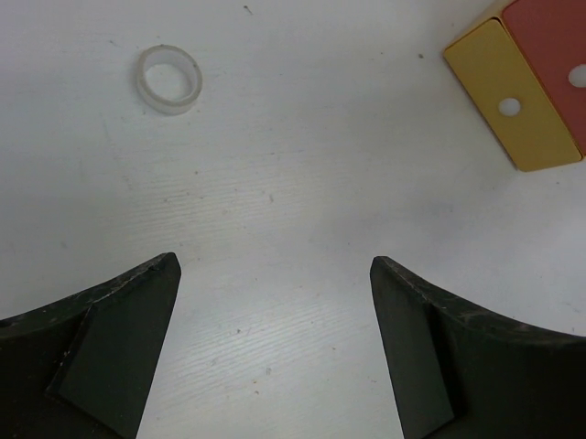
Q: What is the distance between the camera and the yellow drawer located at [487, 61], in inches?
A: about 15.2 inches
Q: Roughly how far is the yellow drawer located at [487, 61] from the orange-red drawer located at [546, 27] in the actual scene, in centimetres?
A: about 6.2 centimetres
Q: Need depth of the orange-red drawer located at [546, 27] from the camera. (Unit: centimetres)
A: about 32.7 centimetres
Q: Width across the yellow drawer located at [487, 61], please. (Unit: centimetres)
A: about 6.6 centimetres
